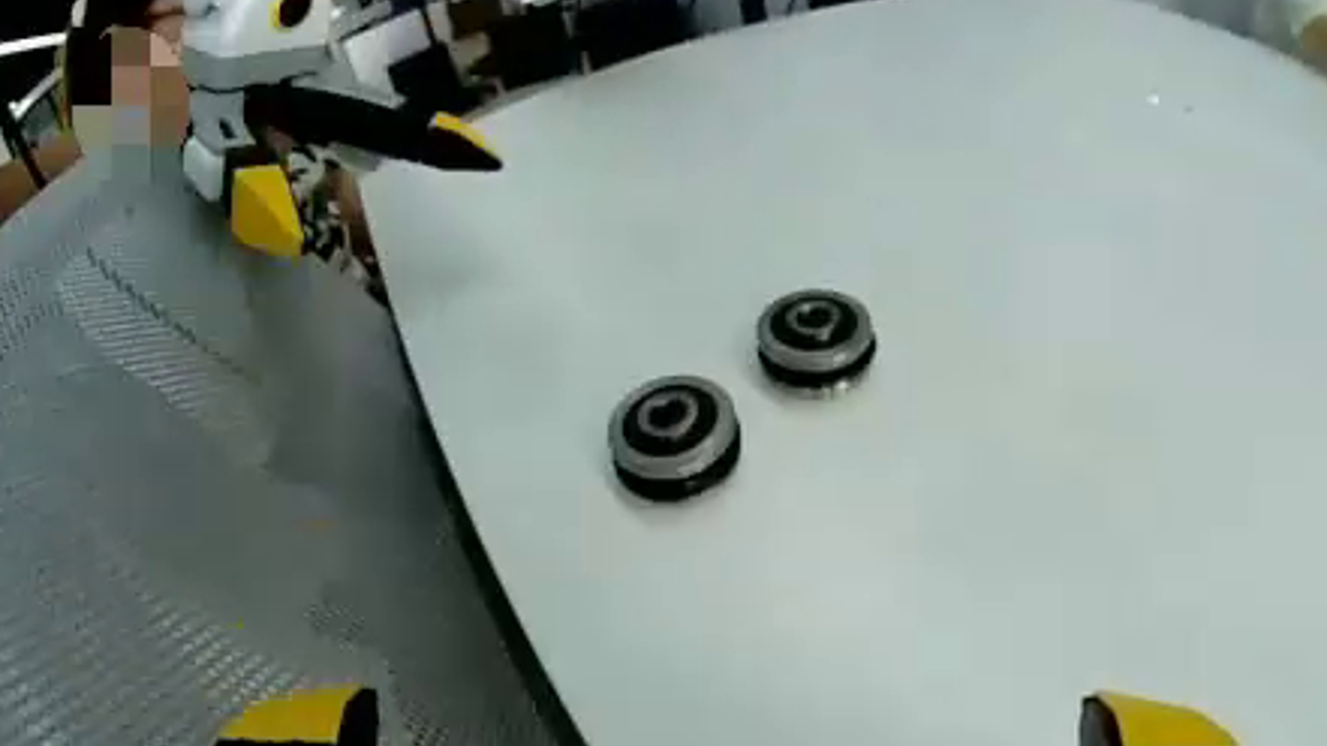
Q1. Any idea how wide the small metal wheel @ (675, 428) is? Measure in millimetres.
A1. 42

